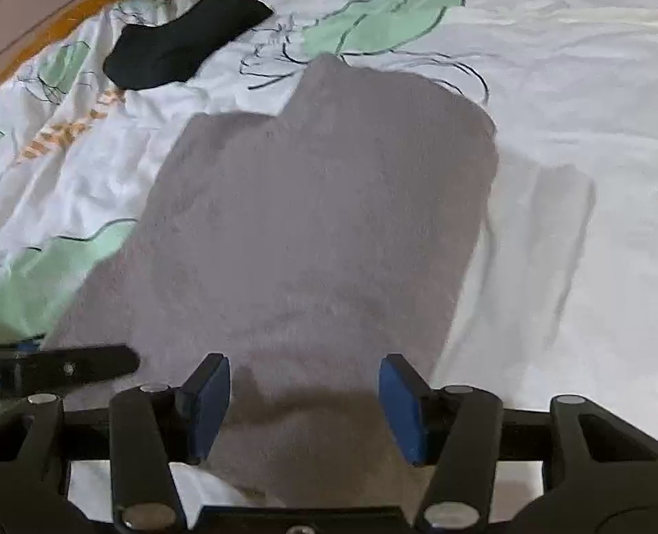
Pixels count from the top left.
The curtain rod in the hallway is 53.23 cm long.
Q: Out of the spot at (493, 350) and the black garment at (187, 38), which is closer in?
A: The spot at (493, 350)
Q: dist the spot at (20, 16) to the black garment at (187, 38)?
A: About 615 millimeters
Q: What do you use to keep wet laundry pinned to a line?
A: Clothes pegs
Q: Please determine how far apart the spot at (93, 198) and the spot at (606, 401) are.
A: About 471 millimeters
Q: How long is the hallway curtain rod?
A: 53.23 cm
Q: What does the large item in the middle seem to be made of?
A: Soft, plush fabric
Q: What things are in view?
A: A greyish folded cloth, a black sock, a white patterned sheet and a black gripper with blue pads.
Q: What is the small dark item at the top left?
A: A black sock
